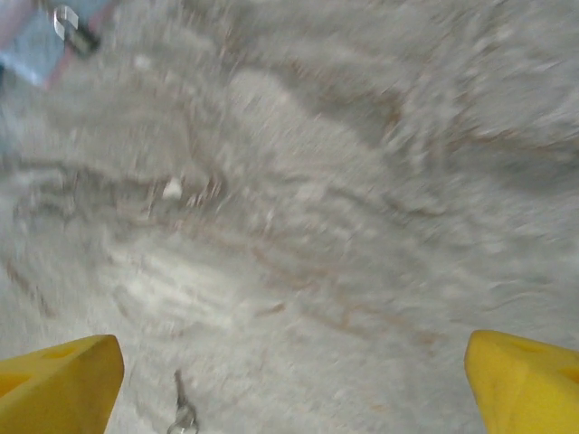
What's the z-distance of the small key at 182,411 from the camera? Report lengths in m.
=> 0.251 metres
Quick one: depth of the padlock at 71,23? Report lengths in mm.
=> 425 millimetres
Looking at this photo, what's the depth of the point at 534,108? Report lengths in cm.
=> 22.7 centimetres
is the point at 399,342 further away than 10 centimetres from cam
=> yes
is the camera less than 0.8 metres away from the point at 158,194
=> yes
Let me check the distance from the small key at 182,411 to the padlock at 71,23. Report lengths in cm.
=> 45.4 centimetres
